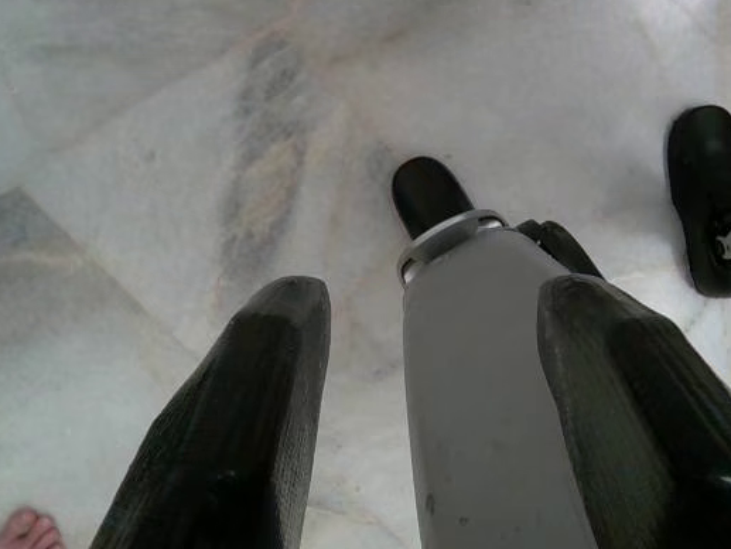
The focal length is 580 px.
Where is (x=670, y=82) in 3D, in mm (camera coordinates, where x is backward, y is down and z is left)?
(-570, -198, -315)

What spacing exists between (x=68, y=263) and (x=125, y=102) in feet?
0.632

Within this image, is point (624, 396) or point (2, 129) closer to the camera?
point (624, 396)

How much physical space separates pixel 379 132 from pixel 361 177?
52mm

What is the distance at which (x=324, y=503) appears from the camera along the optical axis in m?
0.687

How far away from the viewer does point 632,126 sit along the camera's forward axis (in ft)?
1.904

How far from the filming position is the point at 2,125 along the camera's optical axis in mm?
637

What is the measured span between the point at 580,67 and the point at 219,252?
1.416ft

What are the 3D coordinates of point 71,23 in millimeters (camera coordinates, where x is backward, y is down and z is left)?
(-612, -267, 312)

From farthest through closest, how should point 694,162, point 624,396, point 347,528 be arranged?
point 347,528, point 694,162, point 624,396

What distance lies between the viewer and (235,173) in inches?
24.58

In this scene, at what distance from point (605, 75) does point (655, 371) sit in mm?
592

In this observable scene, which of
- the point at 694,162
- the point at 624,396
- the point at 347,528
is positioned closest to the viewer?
the point at 624,396

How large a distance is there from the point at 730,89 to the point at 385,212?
37.8cm

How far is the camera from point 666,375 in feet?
0.216

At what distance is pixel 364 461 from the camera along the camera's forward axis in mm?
671

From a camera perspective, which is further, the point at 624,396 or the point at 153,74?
the point at 153,74

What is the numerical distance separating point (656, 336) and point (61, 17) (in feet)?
2.320

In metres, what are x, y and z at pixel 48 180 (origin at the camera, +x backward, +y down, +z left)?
(-0.645, -0.105, 0.349)

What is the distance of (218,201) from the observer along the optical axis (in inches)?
24.86

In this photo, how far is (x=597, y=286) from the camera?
9.0 cm

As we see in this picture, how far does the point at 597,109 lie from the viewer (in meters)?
0.581
